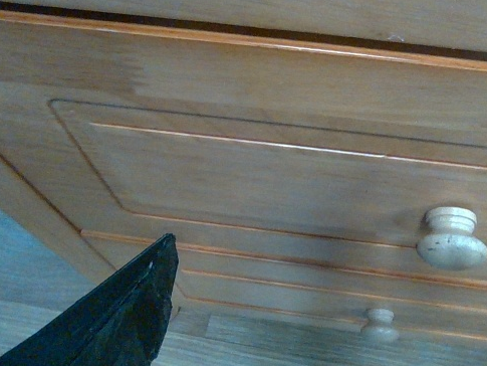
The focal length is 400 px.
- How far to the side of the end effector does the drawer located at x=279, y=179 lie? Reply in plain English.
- The off-center distance of the drawer located at x=279, y=179 from the gripper centerline is 1.6 cm to the left.
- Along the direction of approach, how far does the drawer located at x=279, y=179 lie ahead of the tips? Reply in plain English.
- Projected onto the approach axis, the distance from the fingertips to the drawer located at x=279, y=179 comes to 4.8 cm.
